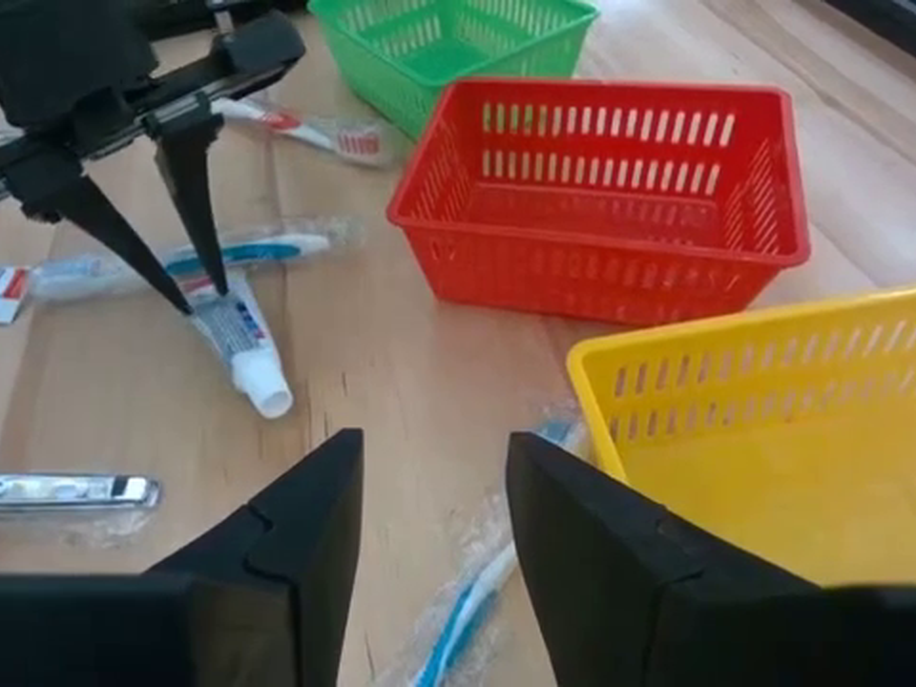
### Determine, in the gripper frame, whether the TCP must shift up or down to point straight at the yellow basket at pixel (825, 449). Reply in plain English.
It's down.

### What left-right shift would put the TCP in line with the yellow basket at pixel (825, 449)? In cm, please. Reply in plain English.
Close to 14.4 cm to the right.

